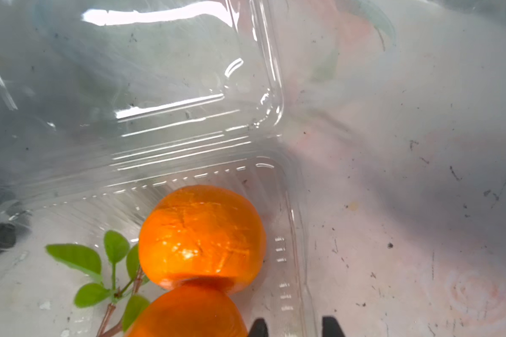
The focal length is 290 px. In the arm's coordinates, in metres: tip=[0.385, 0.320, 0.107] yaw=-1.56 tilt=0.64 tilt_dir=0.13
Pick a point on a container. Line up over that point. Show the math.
Container: at (78, 23)
Going straight down, the gripper lands at: (300, 275)
Error right in the image ≈ -0.174 m
Error up in the image ≈ 0.173 m
Image right, in the arm's axes = (cos(yaw), sin(yaw)) = (cos(-1.56), sin(-1.56)) = (0.011, -1.000)
Image up, in the arm's axes = (-sin(yaw), cos(yaw)) = (1.000, 0.011)
Move = error right × image right + error up × image up = -0.174 × (0.011, -1.000) + 0.173 × (1.000, 0.011) = (0.171, 0.176) m
Target = tip + move = (0.385, 0.320) + (0.171, 0.176) = (0.556, 0.496) m
Length of the move = √(0.171² + 0.176²) = 0.245 m
Already lined up (within 0.02 m)? 0.245 ≥ 0.02, so no
